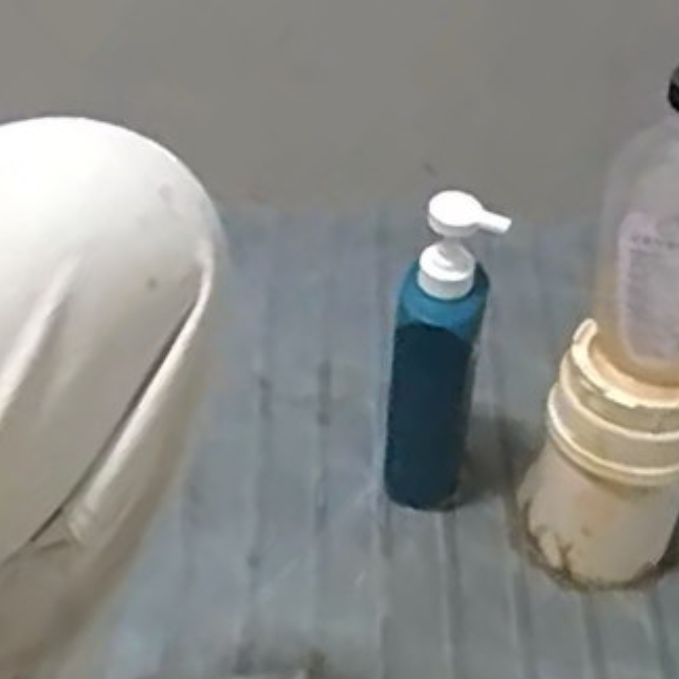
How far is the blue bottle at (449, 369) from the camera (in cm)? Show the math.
Opposite edges: (466, 193), (404, 509)
Physical span ≈ 22.4 cm
Span in pixels = sqrt((466 - 404)^2 + (509 - 193)^2) = 322 px
Focal length ≈ 1220 px
Depth = focal length * physical span / span in pixels = 1220 * 22.4 / 322 = 84.9 cm
